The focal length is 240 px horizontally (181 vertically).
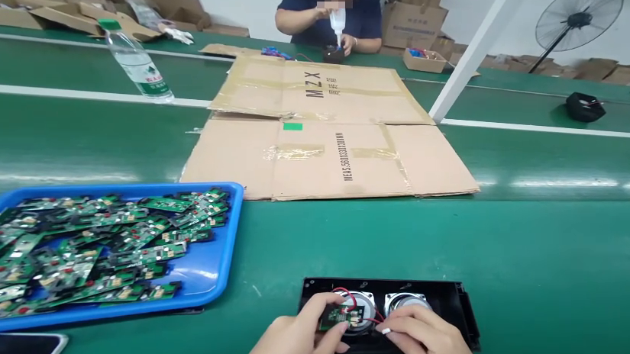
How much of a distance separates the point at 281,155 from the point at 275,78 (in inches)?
19.04

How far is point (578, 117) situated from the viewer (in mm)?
850

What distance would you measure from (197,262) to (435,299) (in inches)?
14.69

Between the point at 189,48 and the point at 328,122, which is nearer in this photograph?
the point at 328,122

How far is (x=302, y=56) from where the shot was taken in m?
1.044

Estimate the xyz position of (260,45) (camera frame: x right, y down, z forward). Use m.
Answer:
(-0.250, -0.839, 1.244)

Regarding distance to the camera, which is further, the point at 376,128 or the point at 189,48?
the point at 189,48

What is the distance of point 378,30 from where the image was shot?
1.253 metres

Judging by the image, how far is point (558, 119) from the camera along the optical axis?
35.65 inches

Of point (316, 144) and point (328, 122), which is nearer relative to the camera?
point (316, 144)

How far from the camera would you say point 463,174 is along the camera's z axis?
1.771 ft

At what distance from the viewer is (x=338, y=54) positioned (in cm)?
101.7

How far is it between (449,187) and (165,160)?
2.148ft

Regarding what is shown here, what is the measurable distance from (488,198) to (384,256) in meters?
0.347

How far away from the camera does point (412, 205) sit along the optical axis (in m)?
0.494

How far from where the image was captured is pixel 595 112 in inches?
32.73

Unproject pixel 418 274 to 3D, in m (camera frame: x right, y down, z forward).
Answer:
(0.173, 0.219, 0.380)

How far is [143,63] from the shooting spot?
661mm

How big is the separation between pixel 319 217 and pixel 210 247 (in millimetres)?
182

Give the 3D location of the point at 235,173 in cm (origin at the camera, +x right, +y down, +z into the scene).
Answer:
(-15.8, -1.0, 54.7)

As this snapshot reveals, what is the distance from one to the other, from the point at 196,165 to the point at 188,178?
44mm
